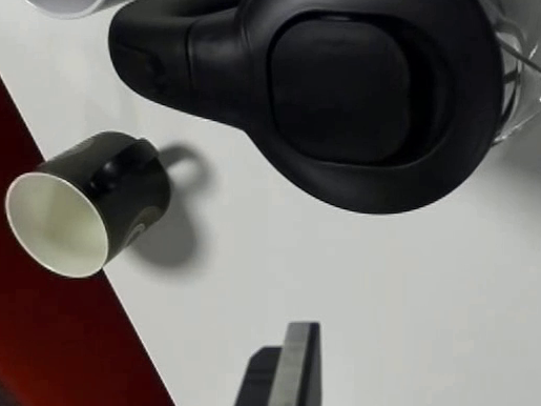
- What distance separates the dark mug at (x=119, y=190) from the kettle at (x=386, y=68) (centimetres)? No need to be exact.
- 34 cm
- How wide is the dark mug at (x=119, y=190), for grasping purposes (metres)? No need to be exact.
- 0.08 m
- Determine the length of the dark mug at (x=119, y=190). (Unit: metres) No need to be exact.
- 0.13 m
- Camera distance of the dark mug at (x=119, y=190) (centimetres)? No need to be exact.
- 54 cm
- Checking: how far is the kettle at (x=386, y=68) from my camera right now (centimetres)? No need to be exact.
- 26 cm
